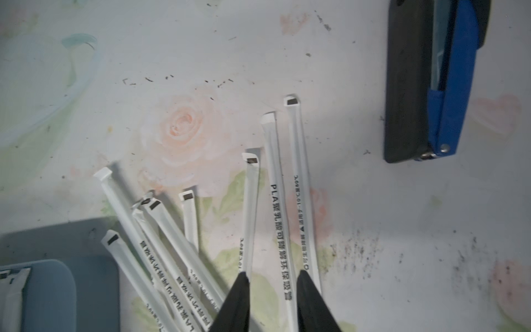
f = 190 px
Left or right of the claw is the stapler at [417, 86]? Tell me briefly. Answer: My answer: right.
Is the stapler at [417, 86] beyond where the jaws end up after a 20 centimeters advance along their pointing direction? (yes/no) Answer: No
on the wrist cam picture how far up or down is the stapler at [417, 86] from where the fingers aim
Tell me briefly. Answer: Looks like 7.9 centimeters up.
